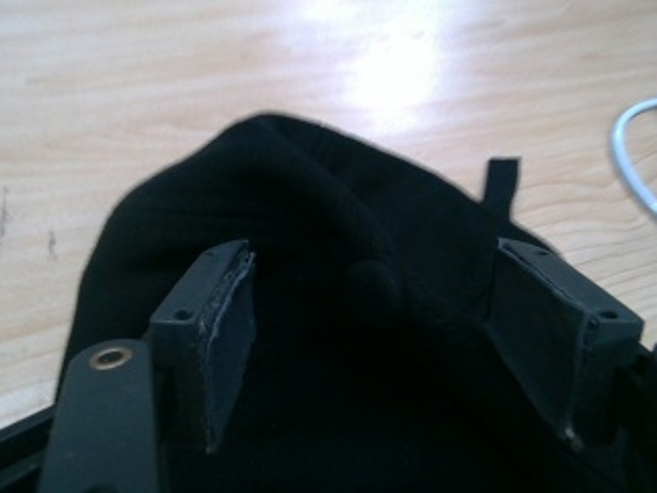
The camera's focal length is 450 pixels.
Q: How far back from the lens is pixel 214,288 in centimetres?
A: 8.1 centimetres
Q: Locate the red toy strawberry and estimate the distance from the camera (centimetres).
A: red toy strawberry not found
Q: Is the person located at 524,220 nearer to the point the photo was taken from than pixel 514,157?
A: no person in view
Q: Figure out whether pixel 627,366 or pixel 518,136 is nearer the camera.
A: pixel 627,366
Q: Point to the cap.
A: 300,206
